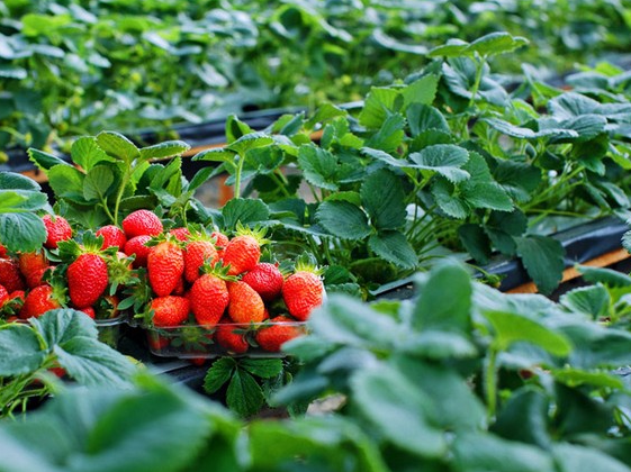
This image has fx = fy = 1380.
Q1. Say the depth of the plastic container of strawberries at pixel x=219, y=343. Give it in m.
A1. 1.055 m.

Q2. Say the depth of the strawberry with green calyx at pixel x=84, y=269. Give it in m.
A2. 1.048 m.

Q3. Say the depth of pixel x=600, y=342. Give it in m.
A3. 0.820 m.

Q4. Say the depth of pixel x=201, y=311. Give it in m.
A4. 1.048 m.

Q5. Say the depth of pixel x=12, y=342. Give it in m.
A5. 0.945 m.

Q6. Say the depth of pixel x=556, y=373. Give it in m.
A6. 0.818 m.

